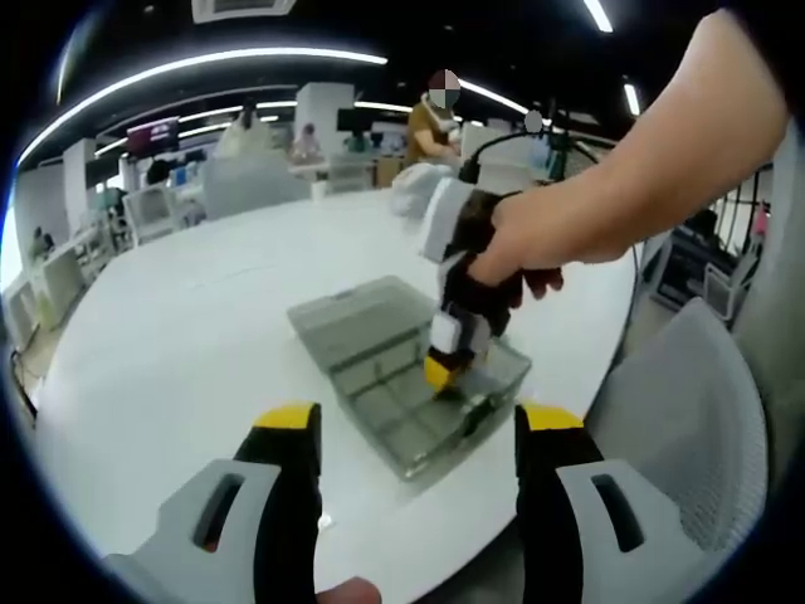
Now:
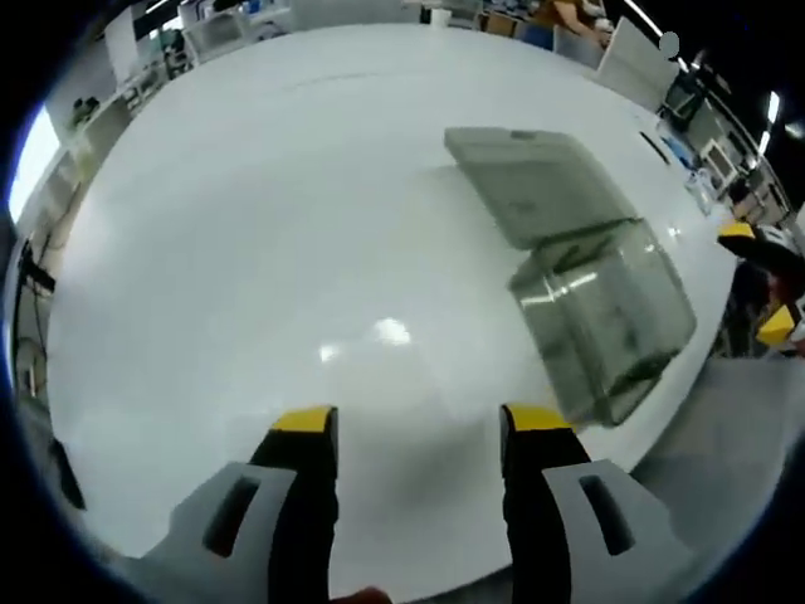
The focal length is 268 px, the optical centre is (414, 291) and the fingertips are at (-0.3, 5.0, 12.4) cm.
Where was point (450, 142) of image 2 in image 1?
[291, 318]
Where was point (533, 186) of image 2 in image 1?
[353, 331]
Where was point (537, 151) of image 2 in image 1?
[357, 304]
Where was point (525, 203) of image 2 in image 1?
[339, 344]
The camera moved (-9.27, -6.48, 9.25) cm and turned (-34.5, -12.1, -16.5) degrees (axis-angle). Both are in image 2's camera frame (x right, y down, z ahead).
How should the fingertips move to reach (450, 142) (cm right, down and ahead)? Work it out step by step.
Match in image 1: (291, 318)
Lens distortion: too large to triangulate
Depth ≈ 18.2 cm
Right of the camera ≈ 2.8 cm
Down from the camera ≈ -11.4 cm
From the fingertips = (right, down, depth) − fingertips = (2.8, -11.4, 18.2) − (-0.3, 5.0, 12.4) = (3.1, -16.4, 5.8) cm
Is that point where the fingertips would close? no
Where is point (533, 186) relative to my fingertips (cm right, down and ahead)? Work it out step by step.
Match in image 1: (353, 331)
Lens distortion: too large to triangulate
Depth ≈ 19.7 cm
Right of the camera ≈ 10.0 cm
Down from the camera ≈ -8.8 cm
From the fingertips = (right, down, depth) − fingertips = (10.0, -8.8, 19.7) − (-0.3, 5.0, 12.4) = (10.3, -13.8, 7.3) cm
Is that point where the fingertips would close? no
